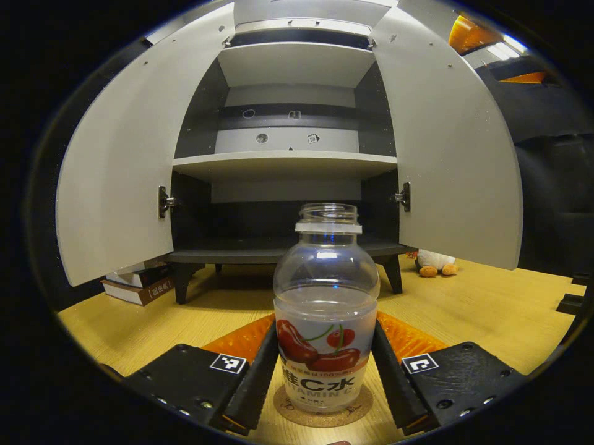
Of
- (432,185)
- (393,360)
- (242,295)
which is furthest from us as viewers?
(242,295)

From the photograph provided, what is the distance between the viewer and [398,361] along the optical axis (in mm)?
62

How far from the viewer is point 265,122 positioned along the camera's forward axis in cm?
58.3

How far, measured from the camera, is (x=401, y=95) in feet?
0.948

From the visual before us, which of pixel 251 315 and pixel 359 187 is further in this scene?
pixel 359 187

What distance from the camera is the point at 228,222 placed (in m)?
0.595

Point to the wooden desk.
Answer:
(487, 308)

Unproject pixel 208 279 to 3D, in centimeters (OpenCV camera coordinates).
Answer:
(-26.3, 18.3, 51.8)

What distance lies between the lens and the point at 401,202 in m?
0.339

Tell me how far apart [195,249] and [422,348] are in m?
0.416

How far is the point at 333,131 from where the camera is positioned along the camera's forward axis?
1.946ft

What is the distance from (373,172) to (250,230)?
402 mm

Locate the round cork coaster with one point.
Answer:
[322, 419]

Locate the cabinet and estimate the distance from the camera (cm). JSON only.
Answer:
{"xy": [287, 167], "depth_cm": 40.6}

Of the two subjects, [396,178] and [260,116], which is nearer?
[396,178]

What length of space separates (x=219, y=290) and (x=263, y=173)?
34.5 centimetres

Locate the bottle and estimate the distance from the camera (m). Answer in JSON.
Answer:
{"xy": [325, 321], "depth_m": 0.087}

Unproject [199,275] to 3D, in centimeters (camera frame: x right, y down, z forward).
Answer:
(-30.7, 18.0, 54.1)

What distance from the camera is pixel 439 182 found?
9.24 inches

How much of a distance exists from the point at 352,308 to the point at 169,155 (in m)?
0.395

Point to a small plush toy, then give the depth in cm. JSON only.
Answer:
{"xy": [435, 262], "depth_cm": 42.8}

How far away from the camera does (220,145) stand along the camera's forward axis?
589 millimetres
